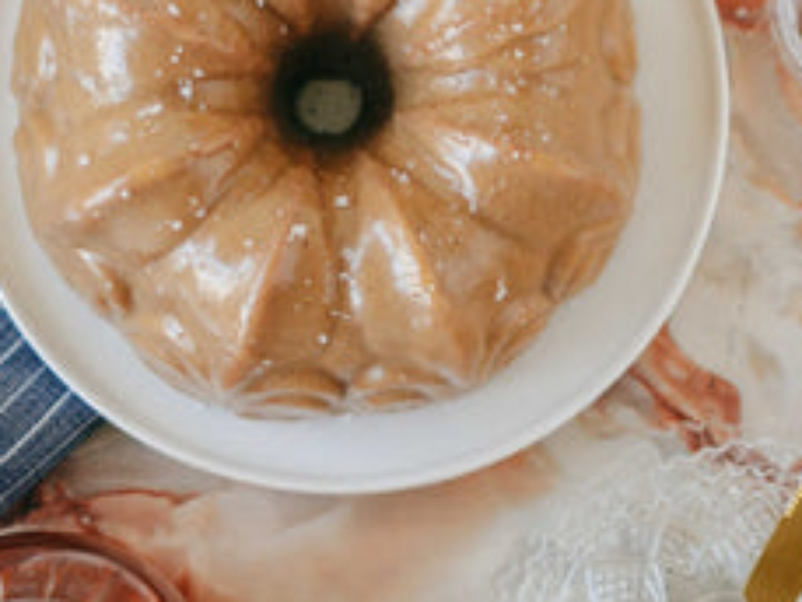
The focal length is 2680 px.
Along the viewing direction, how far away is the glazed bundt cake at (323, 103)?
97.6 cm
Give me the depth of the round serving plate at (663, 110).
104.2 cm
How far would I have to move to get from the round serving plate at (663, 110) to the glazed bundt cake at (323, 103) in a straight line?
14.7 cm
What's the distance to the surface at (124, 166) from the camera position?
94.0 cm
Distance of the surface at (145, 89) from camera < 200 cm? Yes or no?
Yes
